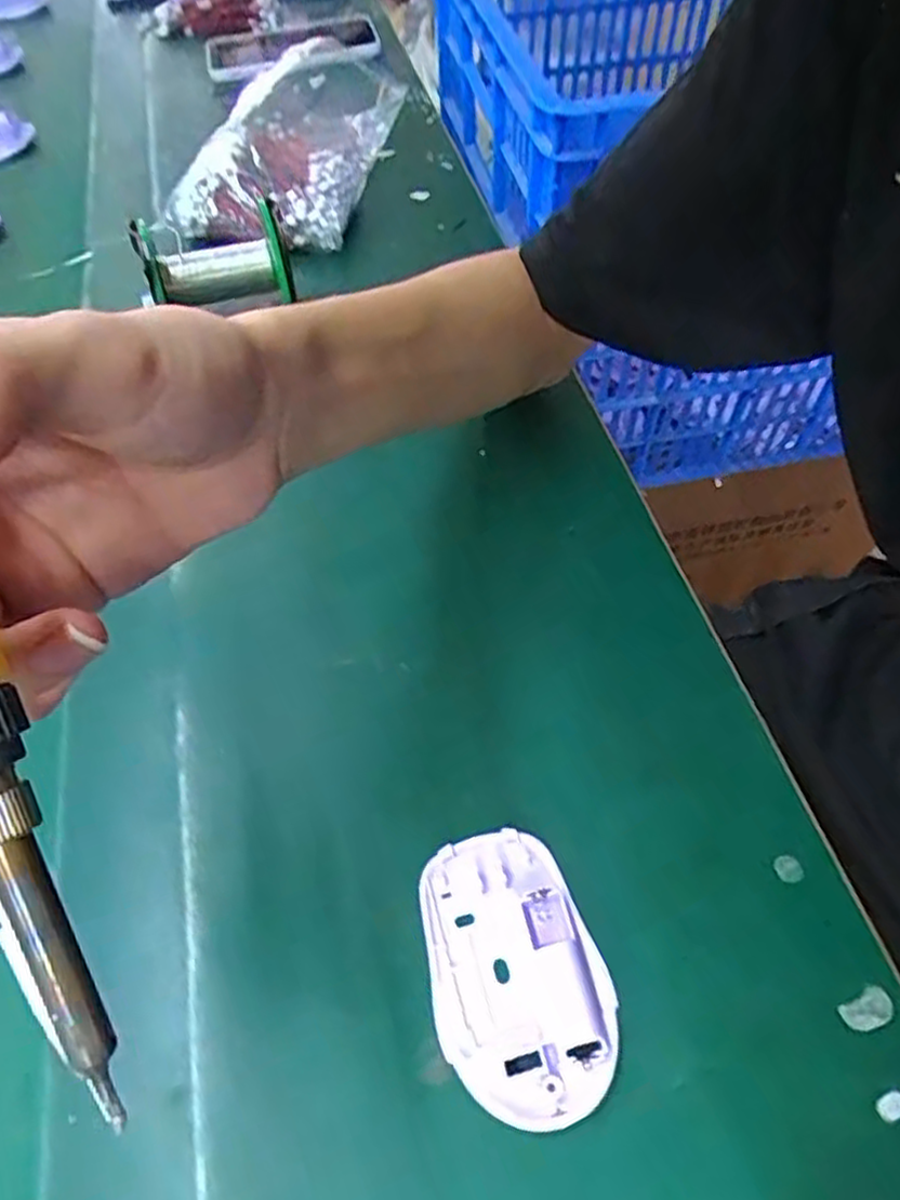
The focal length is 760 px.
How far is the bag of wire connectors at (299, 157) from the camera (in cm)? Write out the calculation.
Opposite edges: (335, 39), (214, 242)
Real size ≈ 19.3 cm
Apparent size = √((335 − 214)² + (242 − 39)²) = 236 px
Depth = focal length × real size ÷ apparent size = 760 × 19.3 ÷ 236 = 62.2 cm
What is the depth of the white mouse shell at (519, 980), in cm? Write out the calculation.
Opposite edges: (482, 834), (555, 1132)
Real size ≈ 11.2 cm
Apparent size = √((555 − 482)² + (1132 − 834)²) = 307 px
Depth = focal length × real size ÷ apparent size = 760 × 11.2 ÷ 307 = 27.7 cm
